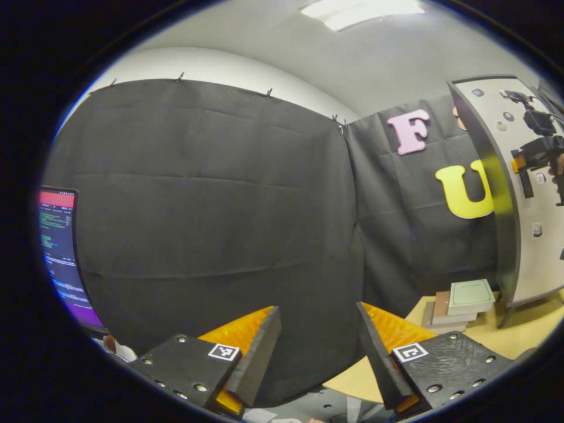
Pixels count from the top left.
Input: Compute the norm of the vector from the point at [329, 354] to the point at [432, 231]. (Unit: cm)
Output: Around 93.2 cm, point to point.
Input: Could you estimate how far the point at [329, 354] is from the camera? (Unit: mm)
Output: Roughly 710 mm from the viewpoint.
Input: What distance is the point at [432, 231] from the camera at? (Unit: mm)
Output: That's 703 mm.
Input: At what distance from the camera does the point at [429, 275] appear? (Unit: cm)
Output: Close to 67.5 cm.
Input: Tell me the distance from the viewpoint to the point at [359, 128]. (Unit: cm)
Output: Looks like 119.9 cm.
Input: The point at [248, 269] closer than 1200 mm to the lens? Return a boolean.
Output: True
